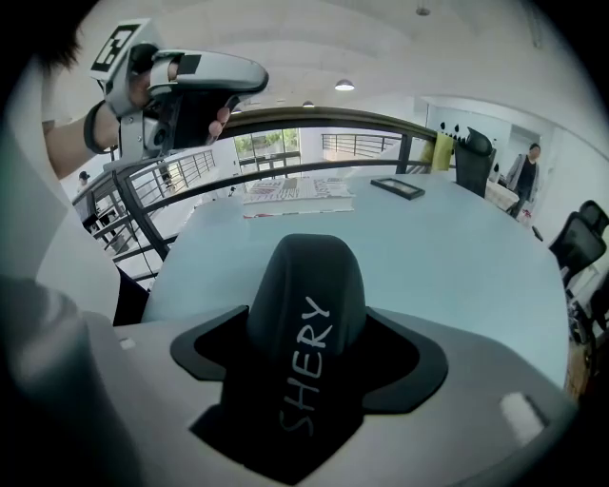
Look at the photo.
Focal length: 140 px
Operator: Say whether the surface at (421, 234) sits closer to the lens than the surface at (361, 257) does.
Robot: No.
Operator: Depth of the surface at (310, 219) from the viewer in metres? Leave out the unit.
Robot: 0.286
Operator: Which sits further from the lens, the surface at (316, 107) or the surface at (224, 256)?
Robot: surface at (316, 107)
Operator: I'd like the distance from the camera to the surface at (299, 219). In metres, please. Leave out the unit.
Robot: 0.288
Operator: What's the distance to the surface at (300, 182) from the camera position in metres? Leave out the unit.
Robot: 0.377
